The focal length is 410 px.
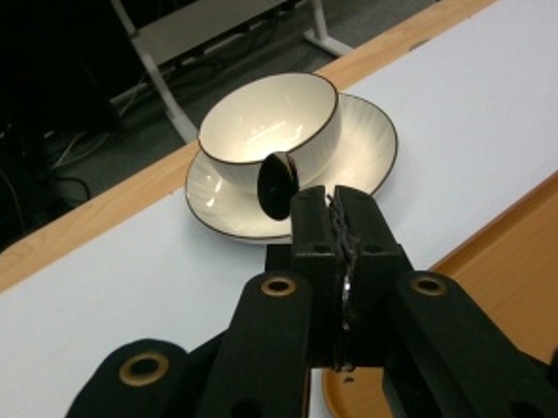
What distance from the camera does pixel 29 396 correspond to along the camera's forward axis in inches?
11.60

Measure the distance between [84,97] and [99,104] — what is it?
2.70 inches

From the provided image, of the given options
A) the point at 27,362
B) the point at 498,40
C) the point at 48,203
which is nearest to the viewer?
the point at 27,362

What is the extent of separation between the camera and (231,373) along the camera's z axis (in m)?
0.055

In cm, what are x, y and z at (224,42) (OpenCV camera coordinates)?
(-29.4, -89.7, 221.5)

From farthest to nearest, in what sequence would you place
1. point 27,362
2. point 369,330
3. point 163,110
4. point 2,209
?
point 163,110 > point 2,209 > point 27,362 > point 369,330

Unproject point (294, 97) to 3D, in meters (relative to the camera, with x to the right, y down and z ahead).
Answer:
(0.013, -0.097, 0.357)

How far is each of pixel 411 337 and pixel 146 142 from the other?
1.826m

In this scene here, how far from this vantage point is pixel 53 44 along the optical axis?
1.445 meters

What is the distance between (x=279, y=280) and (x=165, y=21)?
67.26 inches

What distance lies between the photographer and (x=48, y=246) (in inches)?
17.28

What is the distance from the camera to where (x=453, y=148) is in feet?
1.120

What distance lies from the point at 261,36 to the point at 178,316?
6.872 ft

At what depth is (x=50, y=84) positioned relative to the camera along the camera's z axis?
1.624 metres

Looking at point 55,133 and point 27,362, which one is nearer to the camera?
point 27,362

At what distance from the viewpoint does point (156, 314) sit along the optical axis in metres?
0.311

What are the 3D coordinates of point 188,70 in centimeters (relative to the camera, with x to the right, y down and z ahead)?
(-46.2, -70.5, 210.5)

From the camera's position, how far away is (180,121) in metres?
1.702

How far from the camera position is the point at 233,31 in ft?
7.108

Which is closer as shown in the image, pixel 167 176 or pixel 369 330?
pixel 369 330

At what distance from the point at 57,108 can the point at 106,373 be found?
196.1 centimetres

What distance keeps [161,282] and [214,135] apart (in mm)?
128

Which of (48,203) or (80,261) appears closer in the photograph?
(80,261)
